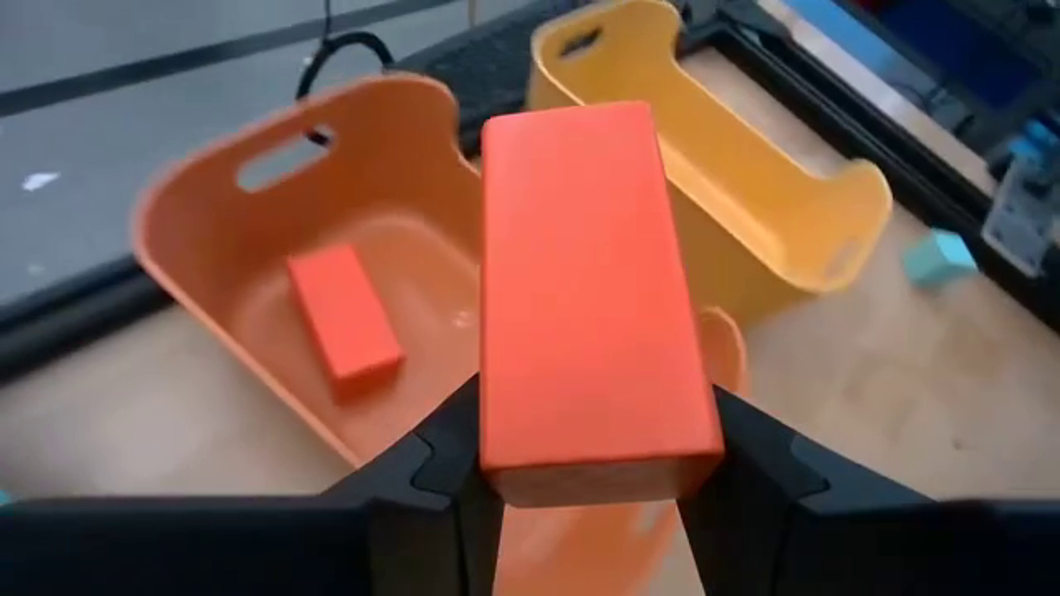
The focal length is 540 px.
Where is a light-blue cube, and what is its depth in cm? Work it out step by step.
Location: (936, 262)
Edges: (928, 237), (947, 281)
Span in the image = √((947 − 928)² + (281 − 237)²) = 48 px
Physical span ≈ 3.5 cm
Distance = focal length × physical span / span in the image = 540 × 3.5 / 48 = 39.4 cm
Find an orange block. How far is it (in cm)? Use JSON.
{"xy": [602, 429], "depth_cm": 7.0}
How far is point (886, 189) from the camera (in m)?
0.31
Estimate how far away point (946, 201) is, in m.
0.45
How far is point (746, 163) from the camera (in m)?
0.36
